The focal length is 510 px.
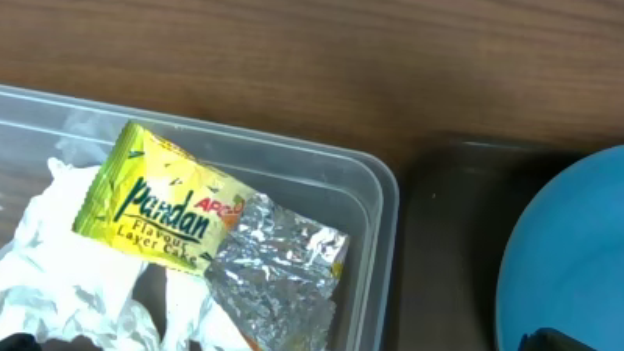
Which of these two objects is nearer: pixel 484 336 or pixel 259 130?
pixel 484 336

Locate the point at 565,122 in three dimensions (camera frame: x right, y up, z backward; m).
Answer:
(0.164, 0.034, -0.341)

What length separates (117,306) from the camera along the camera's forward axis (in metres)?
0.248

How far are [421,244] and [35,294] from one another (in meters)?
0.216

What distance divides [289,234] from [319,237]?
0.052ft

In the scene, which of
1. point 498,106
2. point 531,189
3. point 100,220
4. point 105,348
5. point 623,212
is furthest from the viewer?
point 498,106

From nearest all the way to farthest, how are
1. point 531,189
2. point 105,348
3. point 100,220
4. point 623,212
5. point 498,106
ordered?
point 100,220 → point 105,348 → point 623,212 → point 531,189 → point 498,106

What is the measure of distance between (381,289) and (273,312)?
4.9 centimetres

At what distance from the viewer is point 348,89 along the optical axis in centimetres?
35.1

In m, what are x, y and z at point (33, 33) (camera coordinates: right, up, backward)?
(-0.213, 0.109, -0.373)

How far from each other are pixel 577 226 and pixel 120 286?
0.247 meters

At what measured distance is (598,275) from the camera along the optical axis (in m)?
0.296

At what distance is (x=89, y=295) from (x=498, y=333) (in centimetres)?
19.7

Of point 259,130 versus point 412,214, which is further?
point 259,130

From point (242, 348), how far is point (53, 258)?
0.109 meters

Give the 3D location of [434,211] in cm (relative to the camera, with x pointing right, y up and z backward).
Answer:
(7.4, -2.2, -31.4)

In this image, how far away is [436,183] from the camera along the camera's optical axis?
32.1 centimetres

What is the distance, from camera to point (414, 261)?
0.988ft

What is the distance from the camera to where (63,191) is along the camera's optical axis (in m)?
0.281

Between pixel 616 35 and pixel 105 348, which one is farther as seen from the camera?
pixel 616 35

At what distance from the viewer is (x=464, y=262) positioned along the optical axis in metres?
0.301

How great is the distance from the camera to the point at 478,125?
0.340 m

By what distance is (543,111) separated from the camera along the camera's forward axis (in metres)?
0.344
